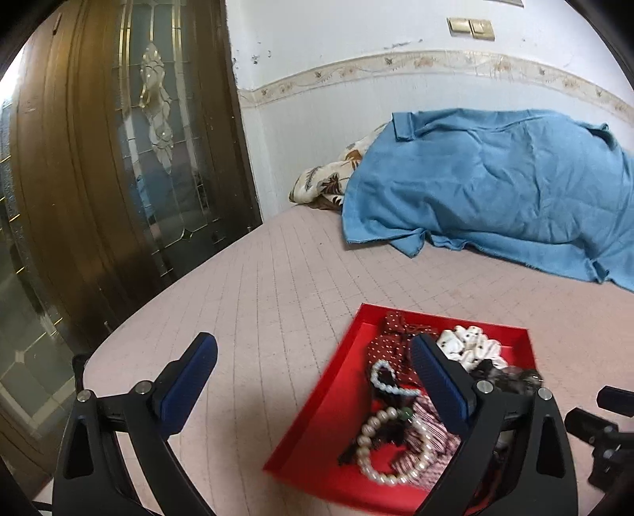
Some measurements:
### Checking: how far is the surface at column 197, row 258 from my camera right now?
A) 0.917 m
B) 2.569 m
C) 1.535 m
A

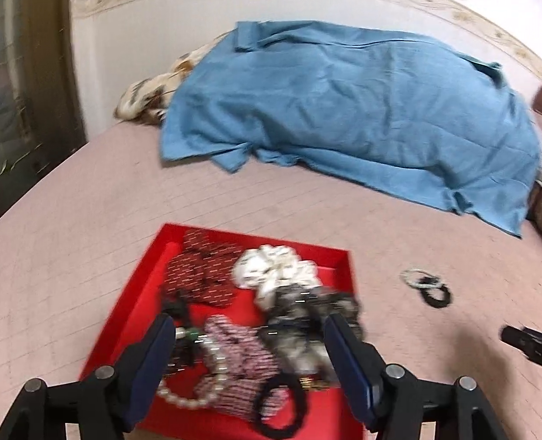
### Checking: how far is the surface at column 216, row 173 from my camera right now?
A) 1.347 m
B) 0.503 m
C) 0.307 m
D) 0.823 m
B

